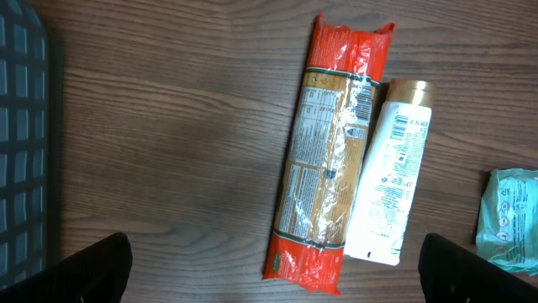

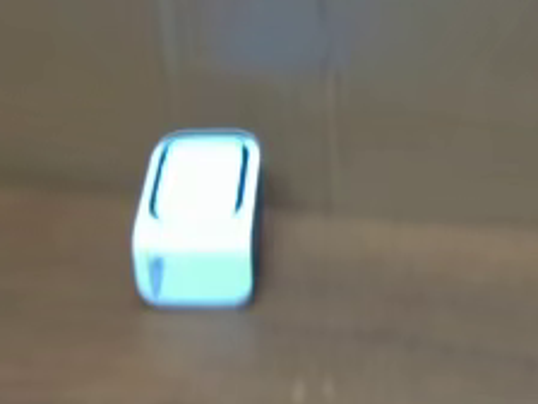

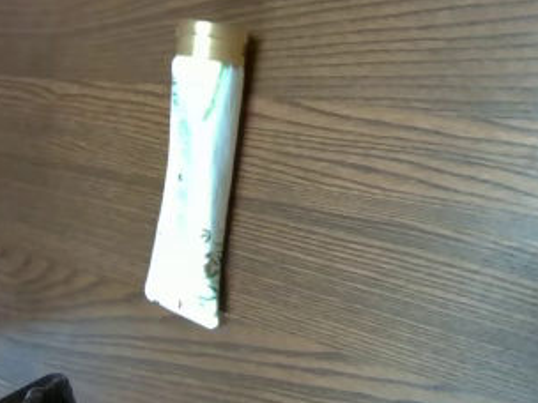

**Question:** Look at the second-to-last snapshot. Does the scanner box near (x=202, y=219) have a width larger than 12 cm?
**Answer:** no

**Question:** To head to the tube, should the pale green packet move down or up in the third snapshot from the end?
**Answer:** up

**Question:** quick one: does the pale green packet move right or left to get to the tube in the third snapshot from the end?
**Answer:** left

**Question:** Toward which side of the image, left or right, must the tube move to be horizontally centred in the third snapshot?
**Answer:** right

